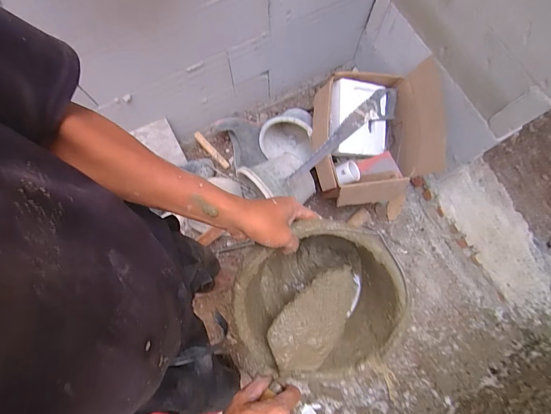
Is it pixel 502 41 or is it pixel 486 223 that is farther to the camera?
pixel 486 223

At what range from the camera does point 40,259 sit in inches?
7.46

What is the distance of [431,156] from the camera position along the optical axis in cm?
121.0

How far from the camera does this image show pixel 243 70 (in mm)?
1158

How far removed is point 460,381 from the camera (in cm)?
119.3

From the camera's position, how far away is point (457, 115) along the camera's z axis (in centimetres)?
106.4

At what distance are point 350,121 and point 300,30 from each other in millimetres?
349

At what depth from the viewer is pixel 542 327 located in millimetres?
1212

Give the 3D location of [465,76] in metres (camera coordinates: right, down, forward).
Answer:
(0.564, -0.386, 0.952)

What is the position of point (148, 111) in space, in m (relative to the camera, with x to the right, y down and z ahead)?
(-0.434, -0.328, 1.100)

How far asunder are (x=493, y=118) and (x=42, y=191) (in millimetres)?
1096

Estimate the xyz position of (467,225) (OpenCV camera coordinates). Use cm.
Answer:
(78.0, 7.4, 130.8)

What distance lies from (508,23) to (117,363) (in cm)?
101.1

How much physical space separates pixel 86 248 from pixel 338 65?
141.4cm

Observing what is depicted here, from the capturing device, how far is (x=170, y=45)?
3.078 feet

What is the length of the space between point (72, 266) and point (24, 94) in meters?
0.167

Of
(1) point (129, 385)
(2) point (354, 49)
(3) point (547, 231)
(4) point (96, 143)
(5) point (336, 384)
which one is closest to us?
(1) point (129, 385)

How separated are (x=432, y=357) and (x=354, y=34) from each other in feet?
4.247

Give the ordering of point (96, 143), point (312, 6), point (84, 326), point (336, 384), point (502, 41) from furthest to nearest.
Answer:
point (336, 384)
point (312, 6)
point (502, 41)
point (96, 143)
point (84, 326)

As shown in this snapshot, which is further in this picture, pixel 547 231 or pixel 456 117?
pixel 547 231

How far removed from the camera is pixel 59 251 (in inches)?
8.12

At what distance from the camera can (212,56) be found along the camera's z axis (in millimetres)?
1018

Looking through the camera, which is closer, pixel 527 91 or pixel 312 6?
pixel 527 91
